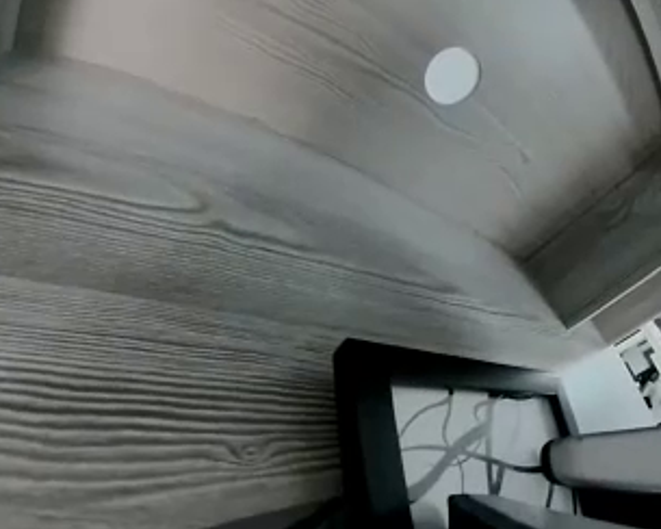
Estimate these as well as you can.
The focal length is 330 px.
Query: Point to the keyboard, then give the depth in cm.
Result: Keyboard not visible.
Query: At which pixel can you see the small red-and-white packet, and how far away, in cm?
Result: Small red-and-white packet not found.
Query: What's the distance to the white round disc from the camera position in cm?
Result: 25
